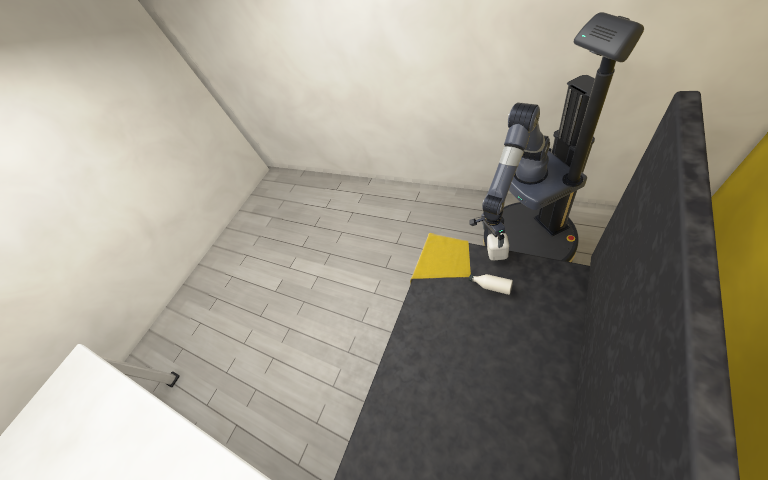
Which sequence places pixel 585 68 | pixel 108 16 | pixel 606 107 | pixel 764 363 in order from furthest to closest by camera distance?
pixel 108 16 → pixel 606 107 → pixel 585 68 → pixel 764 363

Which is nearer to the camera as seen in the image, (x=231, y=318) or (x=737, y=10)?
(x=737, y=10)

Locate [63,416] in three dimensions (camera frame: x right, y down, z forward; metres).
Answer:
(-1.779, 0.980, 1.712)

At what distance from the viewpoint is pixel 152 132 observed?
262.4 cm

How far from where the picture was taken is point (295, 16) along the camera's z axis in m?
2.034

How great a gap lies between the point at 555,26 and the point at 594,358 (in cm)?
155.5

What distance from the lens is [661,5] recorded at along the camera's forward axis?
1331mm

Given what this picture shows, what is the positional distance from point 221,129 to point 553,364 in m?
3.442

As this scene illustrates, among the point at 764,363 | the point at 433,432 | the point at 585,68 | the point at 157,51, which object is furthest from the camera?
the point at 157,51

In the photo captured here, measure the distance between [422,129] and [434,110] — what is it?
0.687 feet

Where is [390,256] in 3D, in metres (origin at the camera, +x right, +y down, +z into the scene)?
(0.055, 0.139, 2.596)

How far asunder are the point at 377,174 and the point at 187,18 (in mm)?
1944

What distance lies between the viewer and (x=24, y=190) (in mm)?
2040

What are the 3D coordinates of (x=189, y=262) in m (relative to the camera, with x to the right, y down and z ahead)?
(-1.968, 0.228, 3.119)

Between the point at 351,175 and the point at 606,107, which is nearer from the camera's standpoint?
the point at 606,107

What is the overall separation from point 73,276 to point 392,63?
283.1cm

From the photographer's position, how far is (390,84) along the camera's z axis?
218.2 cm

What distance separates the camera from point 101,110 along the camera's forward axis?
230.7 cm

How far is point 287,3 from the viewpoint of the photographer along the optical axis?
1981mm

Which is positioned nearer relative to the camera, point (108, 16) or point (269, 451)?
point (269, 451)

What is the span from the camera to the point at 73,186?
7.375 feet

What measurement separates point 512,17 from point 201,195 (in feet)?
9.849

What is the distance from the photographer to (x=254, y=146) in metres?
3.581
